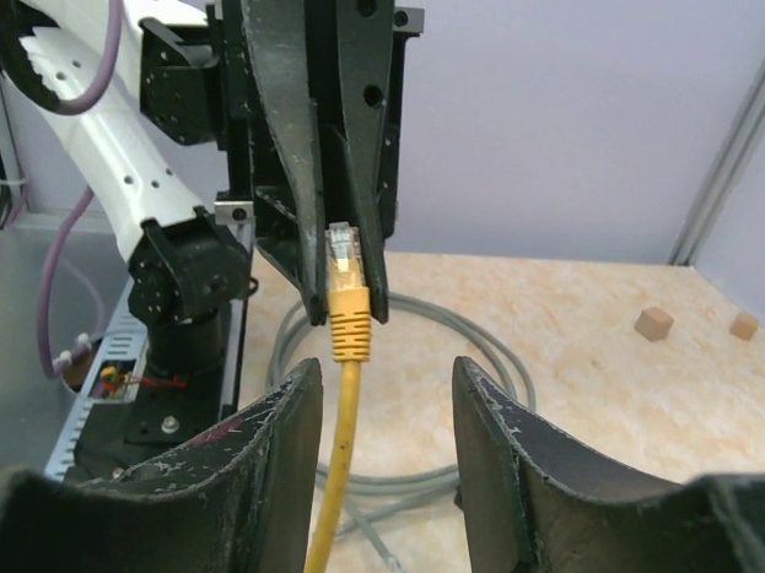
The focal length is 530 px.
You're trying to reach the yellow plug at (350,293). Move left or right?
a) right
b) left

b) left

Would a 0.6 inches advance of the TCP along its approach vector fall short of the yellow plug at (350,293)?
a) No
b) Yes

b) Yes

